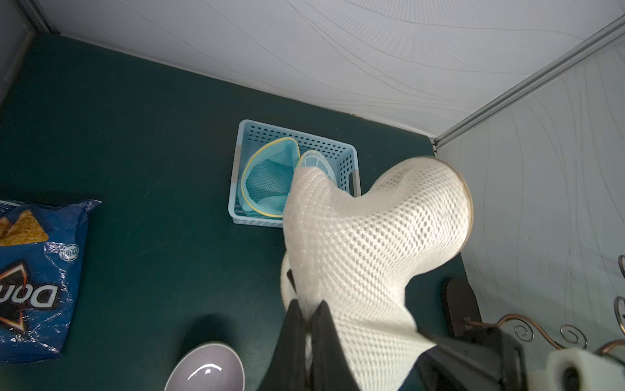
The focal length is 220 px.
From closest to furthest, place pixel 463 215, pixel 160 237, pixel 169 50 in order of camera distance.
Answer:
pixel 463 215 → pixel 160 237 → pixel 169 50

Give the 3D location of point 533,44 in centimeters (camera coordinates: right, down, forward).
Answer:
(55.0, -33.1, 53.5)

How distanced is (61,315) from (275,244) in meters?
0.348

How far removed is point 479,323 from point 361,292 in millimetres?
698

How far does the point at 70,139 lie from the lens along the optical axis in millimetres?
422

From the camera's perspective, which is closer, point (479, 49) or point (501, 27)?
point (501, 27)

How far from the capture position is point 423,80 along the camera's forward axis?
2.071 ft

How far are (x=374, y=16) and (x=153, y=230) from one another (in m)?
0.616

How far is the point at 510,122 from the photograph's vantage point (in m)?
0.673

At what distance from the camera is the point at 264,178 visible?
0.510 m

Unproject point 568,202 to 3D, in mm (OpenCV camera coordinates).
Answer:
(640, 31, 539)

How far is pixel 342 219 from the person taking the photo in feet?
0.410

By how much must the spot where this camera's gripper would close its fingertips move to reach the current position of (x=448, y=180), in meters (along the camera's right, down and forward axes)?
(0.104, -0.056, 0.068)

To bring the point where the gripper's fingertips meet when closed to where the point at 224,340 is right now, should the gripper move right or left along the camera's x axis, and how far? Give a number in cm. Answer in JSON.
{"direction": "left", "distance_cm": 15.6}

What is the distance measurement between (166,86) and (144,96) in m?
0.057

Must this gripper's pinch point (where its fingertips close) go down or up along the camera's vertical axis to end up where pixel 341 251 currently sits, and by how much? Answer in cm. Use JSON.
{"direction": "up", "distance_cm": 2.0}

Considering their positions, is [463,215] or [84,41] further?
[84,41]

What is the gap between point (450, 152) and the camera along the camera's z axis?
842mm

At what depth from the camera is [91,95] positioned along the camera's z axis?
1.513 feet

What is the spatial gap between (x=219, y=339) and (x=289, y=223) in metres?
0.404

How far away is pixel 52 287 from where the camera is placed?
33.0cm

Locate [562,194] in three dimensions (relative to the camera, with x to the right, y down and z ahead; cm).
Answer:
(63.8, 1.3, 55.0)

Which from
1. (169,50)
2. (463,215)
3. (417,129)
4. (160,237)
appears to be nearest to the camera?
(463,215)

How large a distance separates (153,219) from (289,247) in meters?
0.430

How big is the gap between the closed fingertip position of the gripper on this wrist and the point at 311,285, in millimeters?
11

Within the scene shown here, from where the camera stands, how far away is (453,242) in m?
0.155

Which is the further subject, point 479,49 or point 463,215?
point 479,49
